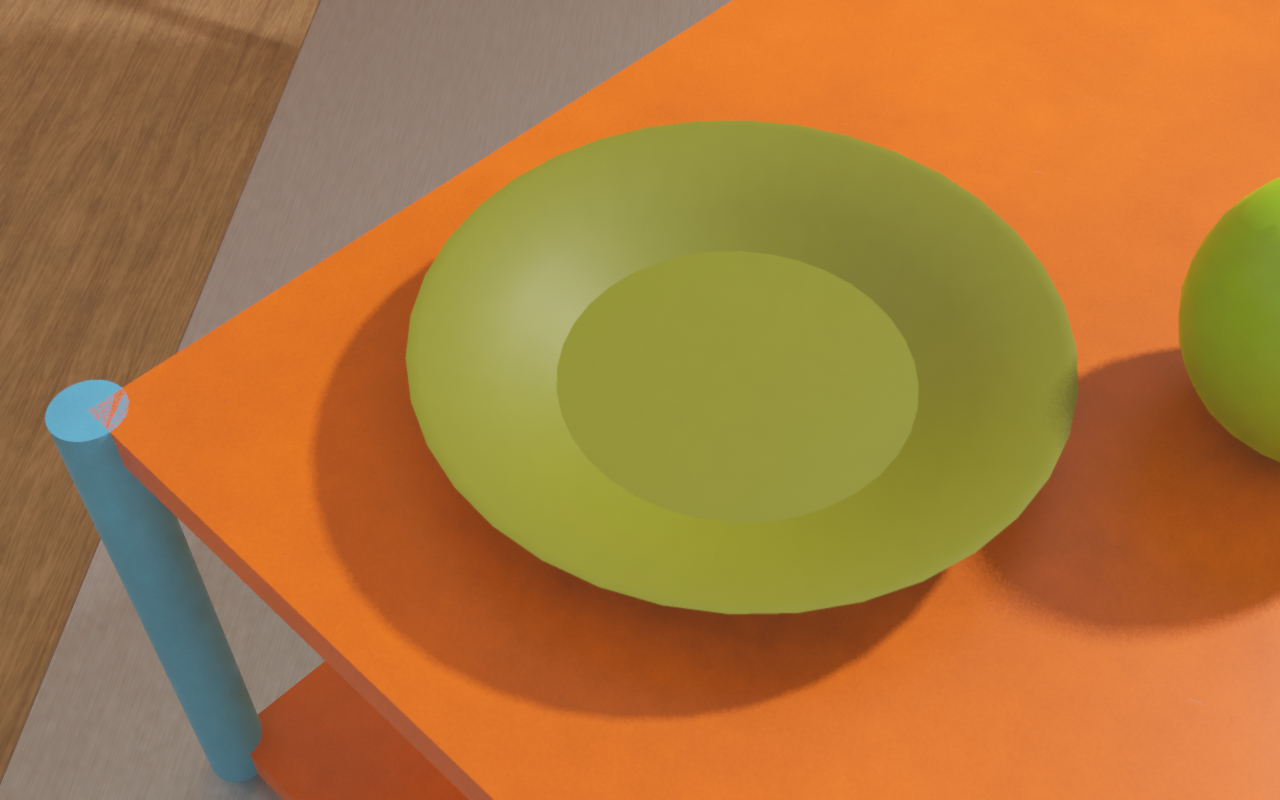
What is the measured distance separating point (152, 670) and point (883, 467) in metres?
0.296

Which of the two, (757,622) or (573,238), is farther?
(573,238)

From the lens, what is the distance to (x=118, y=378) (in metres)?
1.713

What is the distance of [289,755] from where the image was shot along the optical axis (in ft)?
1.580

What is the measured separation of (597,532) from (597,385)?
0.052 meters

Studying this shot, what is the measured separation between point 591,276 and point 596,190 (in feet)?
0.081

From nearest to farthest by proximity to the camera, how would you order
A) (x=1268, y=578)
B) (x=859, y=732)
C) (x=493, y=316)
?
1. (x=859, y=732)
2. (x=1268, y=578)
3. (x=493, y=316)

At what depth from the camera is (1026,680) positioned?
0.312 metres

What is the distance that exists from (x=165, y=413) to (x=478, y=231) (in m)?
0.089

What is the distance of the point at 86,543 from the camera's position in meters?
1.562

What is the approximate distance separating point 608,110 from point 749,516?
15.4 centimetres

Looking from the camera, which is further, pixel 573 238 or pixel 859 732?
pixel 573 238

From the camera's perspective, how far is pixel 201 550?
1.807 ft

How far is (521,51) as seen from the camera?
750mm

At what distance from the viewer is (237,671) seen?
45.8cm

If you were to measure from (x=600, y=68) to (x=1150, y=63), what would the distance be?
345 millimetres

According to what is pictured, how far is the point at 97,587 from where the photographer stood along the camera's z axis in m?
0.540

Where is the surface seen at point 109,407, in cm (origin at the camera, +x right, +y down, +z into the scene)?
(-12.9, 0.2, 36.2)

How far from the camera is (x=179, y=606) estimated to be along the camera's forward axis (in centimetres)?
41.3

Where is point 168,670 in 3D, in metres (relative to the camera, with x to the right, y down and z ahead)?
(-0.139, 0.080, 0.439)

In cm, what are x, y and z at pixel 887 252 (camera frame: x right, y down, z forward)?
(6.4, -3.8, 38.2)

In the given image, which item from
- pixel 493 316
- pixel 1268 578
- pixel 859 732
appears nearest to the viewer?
pixel 859 732

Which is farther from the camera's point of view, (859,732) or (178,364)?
(178,364)
